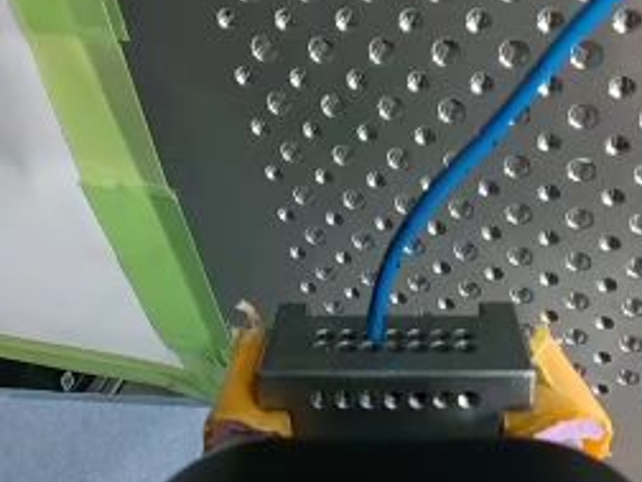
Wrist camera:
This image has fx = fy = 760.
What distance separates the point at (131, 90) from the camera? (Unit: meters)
0.288
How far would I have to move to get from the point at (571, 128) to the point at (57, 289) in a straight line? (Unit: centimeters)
28.3
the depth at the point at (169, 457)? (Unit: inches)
18.5
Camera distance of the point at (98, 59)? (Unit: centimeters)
28.4
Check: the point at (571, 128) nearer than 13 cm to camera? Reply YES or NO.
NO
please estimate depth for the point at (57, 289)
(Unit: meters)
0.410
